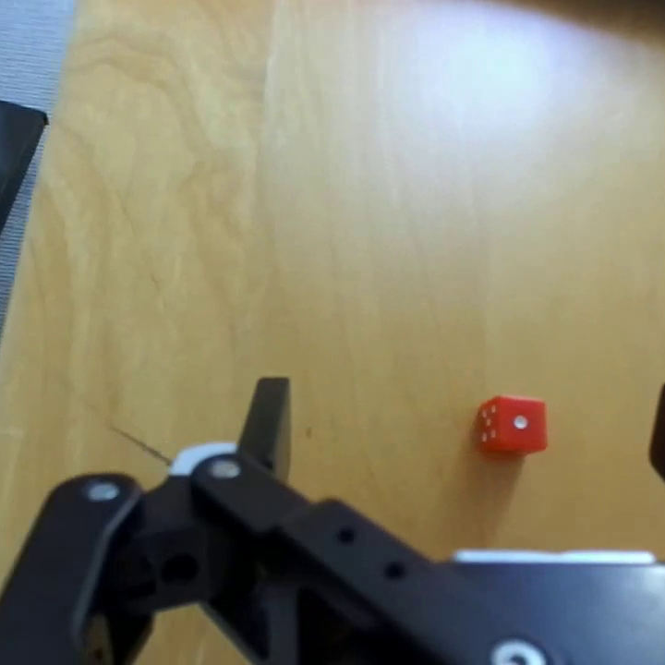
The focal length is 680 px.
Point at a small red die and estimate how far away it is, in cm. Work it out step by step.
Location: (509, 421)
Edges: (477, 422), (545, 427)
Size in the image = √((545 - 477)² + (427 - 422)²) = 68 px
Real size ≈ 2.0 cm
Depth = focal length × real size / size in the image = 680 × 2.0 / 68 = 20.0 cm
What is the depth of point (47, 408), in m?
0.191
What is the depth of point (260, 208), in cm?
21.9
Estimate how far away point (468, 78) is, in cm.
24.7
